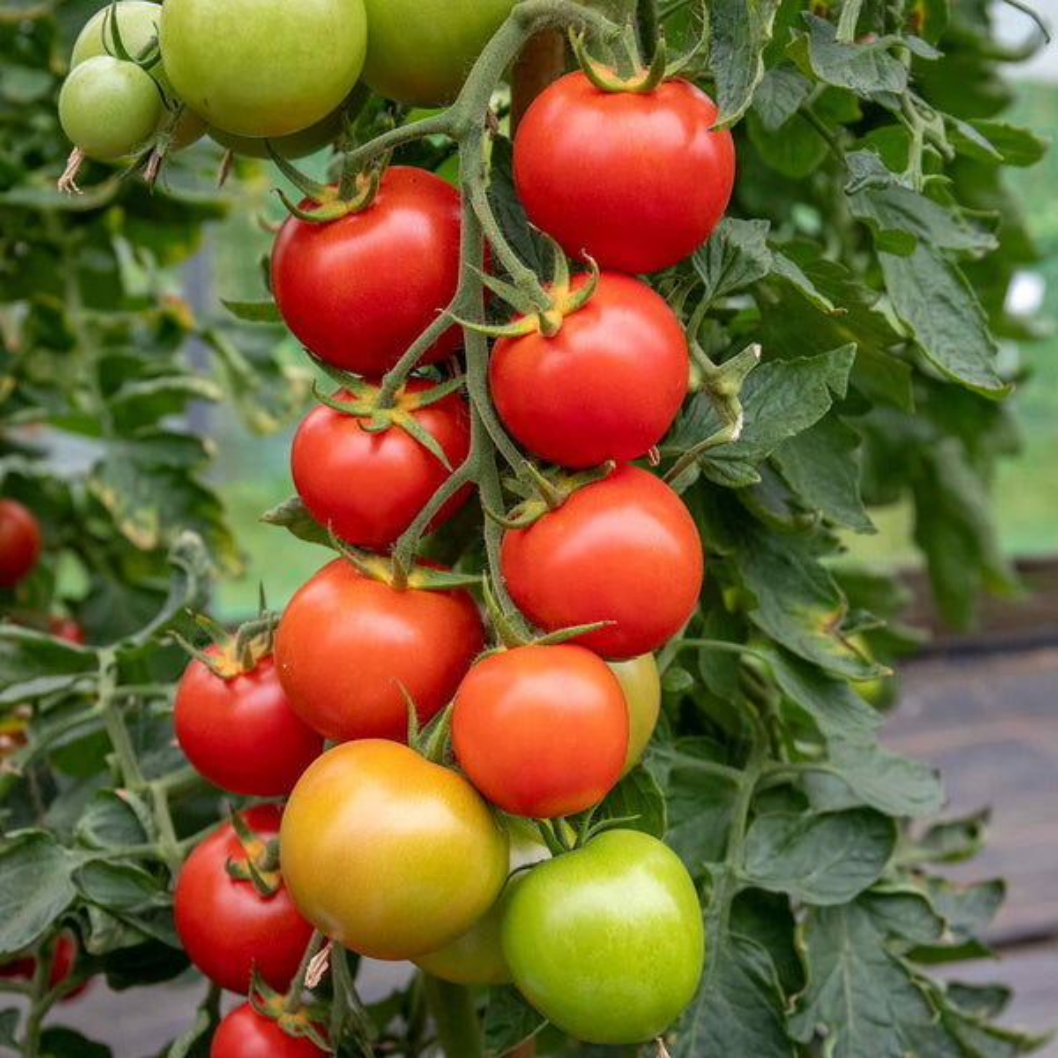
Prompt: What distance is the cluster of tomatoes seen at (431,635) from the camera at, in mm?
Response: ~584 millimetres

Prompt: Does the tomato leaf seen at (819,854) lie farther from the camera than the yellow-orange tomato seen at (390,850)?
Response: yes

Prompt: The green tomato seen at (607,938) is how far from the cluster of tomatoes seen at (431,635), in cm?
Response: ~10.6 centimetres

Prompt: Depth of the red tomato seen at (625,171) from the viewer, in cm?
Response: ~56.4 centimetres

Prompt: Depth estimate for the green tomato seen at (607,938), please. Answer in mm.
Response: ~562 millimetres

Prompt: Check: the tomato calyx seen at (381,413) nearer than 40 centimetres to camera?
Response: no

